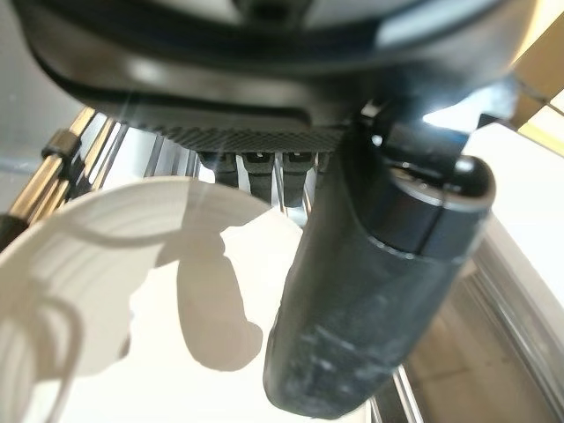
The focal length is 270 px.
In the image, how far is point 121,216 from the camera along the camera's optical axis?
13.7 cm

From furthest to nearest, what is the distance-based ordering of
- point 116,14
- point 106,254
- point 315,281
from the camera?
point 106,254, point 315,281, point 116,14

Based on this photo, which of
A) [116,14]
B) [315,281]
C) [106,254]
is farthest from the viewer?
[106,254]

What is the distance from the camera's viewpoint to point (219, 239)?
0.521 feet

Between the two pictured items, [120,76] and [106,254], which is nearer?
[120,76]

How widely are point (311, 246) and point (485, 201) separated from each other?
34 millimetres

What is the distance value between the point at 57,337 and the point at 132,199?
0.245 feet

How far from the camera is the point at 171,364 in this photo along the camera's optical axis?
0.481 feet

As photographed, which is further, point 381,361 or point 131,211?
point 131,211

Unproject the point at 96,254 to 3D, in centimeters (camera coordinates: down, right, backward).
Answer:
(1.5, -9.7, -13.2)

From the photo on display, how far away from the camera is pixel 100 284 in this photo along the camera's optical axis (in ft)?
0.455

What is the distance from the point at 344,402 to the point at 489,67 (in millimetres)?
85

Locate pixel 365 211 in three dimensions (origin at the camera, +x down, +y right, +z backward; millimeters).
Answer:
(-2, 13, -51)

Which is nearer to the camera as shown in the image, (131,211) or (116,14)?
(116,14)

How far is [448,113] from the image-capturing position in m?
0.051

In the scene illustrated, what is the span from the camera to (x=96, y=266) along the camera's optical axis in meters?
0.134

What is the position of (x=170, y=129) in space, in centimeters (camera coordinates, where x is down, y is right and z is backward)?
(-2.5, -3.3, -7.1)

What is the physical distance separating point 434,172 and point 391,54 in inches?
0.87

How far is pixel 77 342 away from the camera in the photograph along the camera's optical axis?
0.136m

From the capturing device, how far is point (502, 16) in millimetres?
40

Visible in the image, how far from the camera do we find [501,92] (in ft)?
0.165

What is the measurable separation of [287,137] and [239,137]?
0.050 feet

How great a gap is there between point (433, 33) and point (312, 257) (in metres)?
0.046
